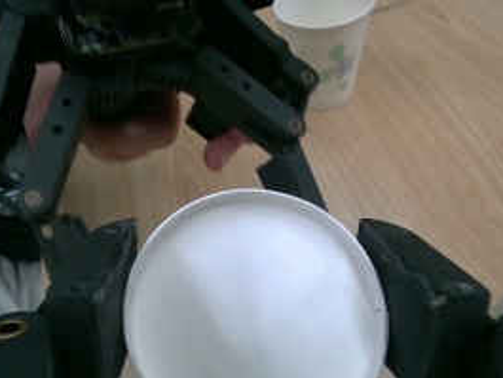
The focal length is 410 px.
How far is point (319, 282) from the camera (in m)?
0.082
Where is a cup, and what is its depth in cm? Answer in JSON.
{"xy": [257, 316], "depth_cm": 8.1}
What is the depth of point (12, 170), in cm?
12.5
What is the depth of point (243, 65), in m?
0.163
